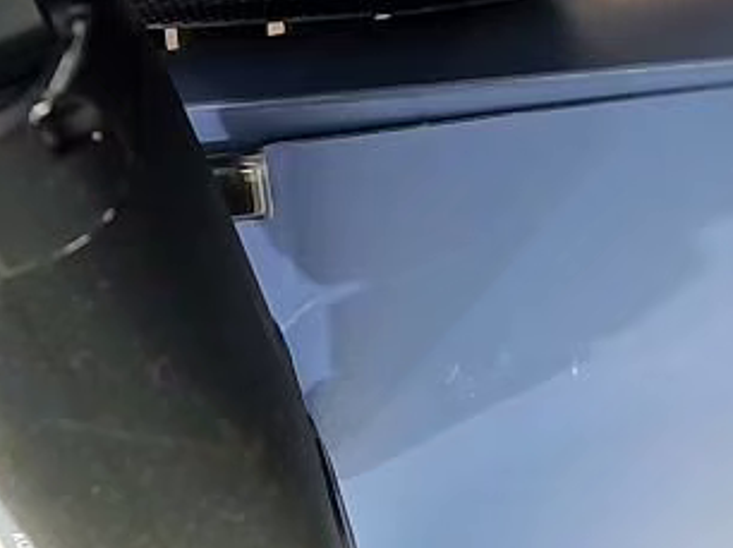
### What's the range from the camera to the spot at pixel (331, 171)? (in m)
0.103 metres

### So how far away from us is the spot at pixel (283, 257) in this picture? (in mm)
107 millimetres

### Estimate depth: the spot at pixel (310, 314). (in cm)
11.4 centimetres

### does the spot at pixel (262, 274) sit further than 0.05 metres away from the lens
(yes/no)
Yes

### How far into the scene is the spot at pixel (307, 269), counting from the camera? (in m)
0.110 metres

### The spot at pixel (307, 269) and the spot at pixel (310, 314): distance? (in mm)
8 millimetres

